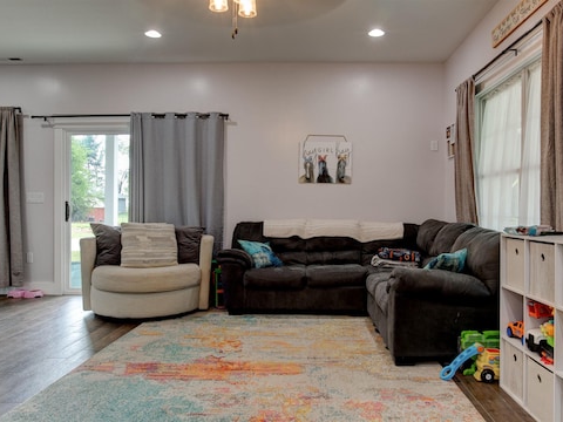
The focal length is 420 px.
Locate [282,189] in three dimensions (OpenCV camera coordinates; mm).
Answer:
(10, -252, 4847)

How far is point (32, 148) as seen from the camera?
5.09 meters

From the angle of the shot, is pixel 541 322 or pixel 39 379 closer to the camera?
pixel 541 322

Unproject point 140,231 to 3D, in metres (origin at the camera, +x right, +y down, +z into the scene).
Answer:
(-1.41, 0.20, 4.22)

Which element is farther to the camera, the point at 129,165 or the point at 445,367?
the point at 129,165

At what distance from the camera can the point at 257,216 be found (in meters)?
4.87

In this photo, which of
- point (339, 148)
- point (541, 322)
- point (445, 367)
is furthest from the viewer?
point (339, 148)

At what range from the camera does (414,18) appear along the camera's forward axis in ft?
11.8

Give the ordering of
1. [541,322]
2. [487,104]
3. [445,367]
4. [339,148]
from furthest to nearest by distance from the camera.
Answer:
[339,148] > [487,104] > [445,367] > [541,322]

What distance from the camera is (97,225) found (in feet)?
14.0

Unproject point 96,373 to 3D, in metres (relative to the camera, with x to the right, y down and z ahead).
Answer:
(-1.14, 1.00, 2.62)

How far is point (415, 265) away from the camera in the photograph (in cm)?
404

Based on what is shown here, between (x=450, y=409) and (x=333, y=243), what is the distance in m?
2.51

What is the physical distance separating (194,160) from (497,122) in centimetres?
313

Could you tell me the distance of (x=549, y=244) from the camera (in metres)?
1.95

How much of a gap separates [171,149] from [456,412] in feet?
12.8

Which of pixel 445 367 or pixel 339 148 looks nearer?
pixel 445 367

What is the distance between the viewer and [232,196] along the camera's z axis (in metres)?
4.89

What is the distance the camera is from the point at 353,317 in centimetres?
390

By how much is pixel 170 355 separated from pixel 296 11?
286 centimetres

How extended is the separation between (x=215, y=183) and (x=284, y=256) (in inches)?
45.6

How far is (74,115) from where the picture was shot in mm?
5012

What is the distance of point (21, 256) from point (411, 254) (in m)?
4.39
